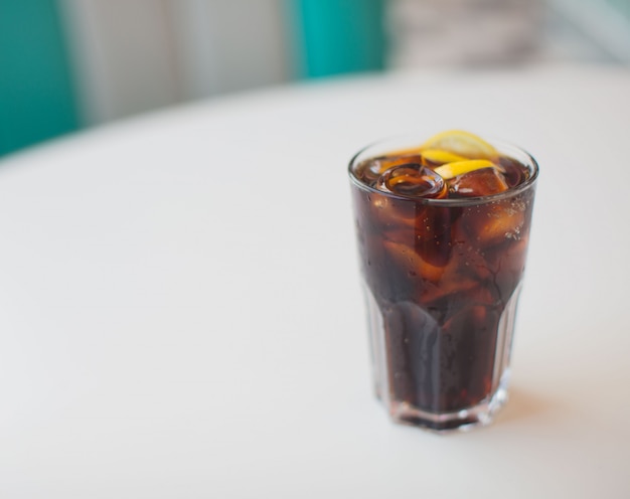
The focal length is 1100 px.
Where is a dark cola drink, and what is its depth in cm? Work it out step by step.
Position in the image: (443, 272)
Edges: (441, 429), (443, 133)
Span in pixels = sqrt((443 - 441)^2 + (429 - 133)^2) = 296 px
Actual span: about 13.9 cm
Depth = focal length * actual span / span in pixels = 1100 * 13.9 / 296 = 51.7 cm
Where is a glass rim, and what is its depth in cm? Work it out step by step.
Position in the image: (451, 201)
Edges: (350, 177), (535, 181)
Span in pixels = sqrt((535 - 350)^2 + (181 - 177)^2) = 185 px
Actual span: about 8.2 cm
Depth = focal length * actual span / span in pixels = 1100 * 8.2 / 185 = 48.8 cm
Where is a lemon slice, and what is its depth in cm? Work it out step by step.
Position in the image: (461, 144)
Edges: (429, 139), (496, 151)
Span in pixels = sqrt((496 - 429)^2 + (151 - 139)^2) = 68 px
Actual span: about 3.3 cm
Depth = focal length * actual span / span in pixels = 1100 * 3.3 / 68 = 53.4 cm
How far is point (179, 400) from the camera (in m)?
0.564
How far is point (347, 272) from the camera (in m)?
0.680
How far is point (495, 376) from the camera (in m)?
0.545
